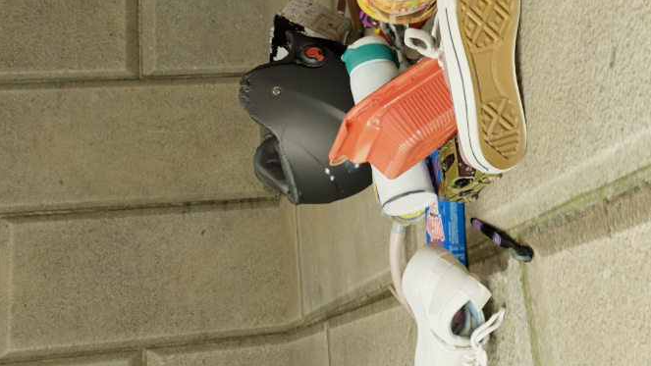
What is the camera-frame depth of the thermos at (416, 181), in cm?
110.6
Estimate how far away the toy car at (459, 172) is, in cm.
96.8
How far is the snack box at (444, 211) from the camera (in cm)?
108.5
